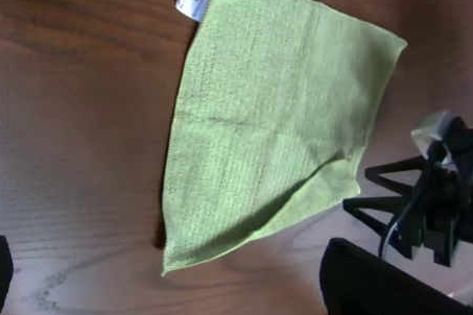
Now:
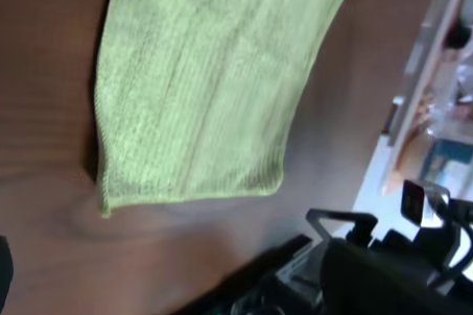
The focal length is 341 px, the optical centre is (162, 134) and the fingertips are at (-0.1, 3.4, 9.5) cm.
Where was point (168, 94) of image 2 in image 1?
[221, 187]
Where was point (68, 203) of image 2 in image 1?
[153, 267]
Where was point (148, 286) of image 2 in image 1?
out of view
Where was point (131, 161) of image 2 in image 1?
[197, 235]
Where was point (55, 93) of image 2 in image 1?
[139, 202]
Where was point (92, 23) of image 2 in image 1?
[159, 158]
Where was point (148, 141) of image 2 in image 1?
[209, 220]
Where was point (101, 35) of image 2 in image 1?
[165, 164]
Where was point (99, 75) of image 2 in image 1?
[165, 188]
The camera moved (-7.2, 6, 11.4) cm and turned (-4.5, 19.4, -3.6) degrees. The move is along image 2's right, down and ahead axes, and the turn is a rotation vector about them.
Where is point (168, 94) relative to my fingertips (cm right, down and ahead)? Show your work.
Match in image 1: (221, 187)
Lens distortion: small
With the camera's turn undone = (221, 187) rotated by (4.5, -19.4, 3.6) degrees = (102, 160)
Shift in x = 102 - 168 = -66 px
Pixels from centre = 102 - 162 = -60 px
Depth = (focal length * move right - pixels from centre * move ahead) / shift = (341 * (-7.2) - (-60) * 11.4) / (-66) = (-2455.2 - (-684)) / (-66) = -1771.2 / (-66) = 26.8 cm
Right of the camera = (x - centre x) * depth / focal length = (168 - 162) * 26.8 / 341 = 0.5 cm
Down from the camera = (y - centre y) * depth / focal length = (94 - 134) * 26.8 / 341 = -3.1 cm
Offset = (right, down, depth) - fingertips = (0.5, -3.1, 26.8) - (-0.1, 3.4, 9.5) = (0.6, -6.5, 17.3) cm
If I closed now, would that point be between the fingertips? no
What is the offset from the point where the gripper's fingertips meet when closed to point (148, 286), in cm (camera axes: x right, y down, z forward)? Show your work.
Match in image 1: out of view, so can't triangulate
Depth: about 33.6 cm
Right of the camera = (x - centre x) * depth / focal length = (148 - 162) * 33.6 / 341 = -1.4 cm
Down from the camera = (y - centre y) * depth / focal length = (286 - 134) * 33.6 / 341 = 15.0 cm
Offset = (right, down, depth) - fingertips = (-1.4, 15.0, 33.6) - (-0.1, 3.4, 9.5) = (-1.3, 11.6, 24.1) cm
If I closed now, would that point be between the fingertips? no
